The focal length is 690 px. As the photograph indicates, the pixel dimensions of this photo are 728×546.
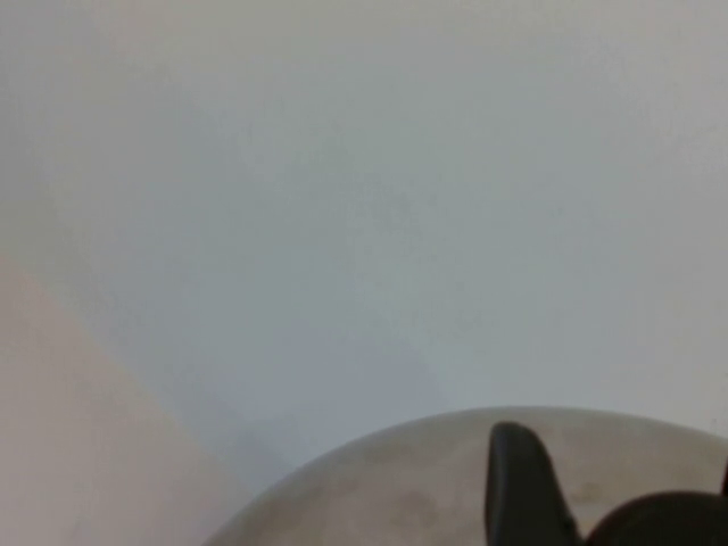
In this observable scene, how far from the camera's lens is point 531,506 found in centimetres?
8.7

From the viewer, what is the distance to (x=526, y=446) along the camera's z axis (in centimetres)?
10.5

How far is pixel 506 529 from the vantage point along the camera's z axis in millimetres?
82
